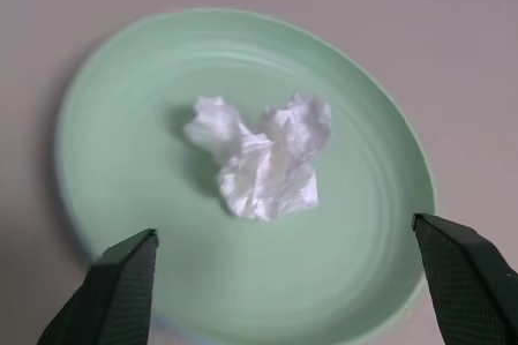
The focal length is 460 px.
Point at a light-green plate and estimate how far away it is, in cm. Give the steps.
Pixel: (305, 284)
Opposite edges: (56, 152), (432, 212)
Span in the image = sqrt((432 - 56)**2 + (212 - 152)**2) = 381 px
True span ~ 19.3 cm
Distance from the camera = focal length * true span / span in the image = 460 * 19.3 / 381 = 23.3 cm
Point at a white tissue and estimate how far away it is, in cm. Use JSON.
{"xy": [265, 178], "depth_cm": 21.3}
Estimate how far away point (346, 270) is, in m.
0.228
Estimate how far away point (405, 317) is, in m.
0.240
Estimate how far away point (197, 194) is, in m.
0.221
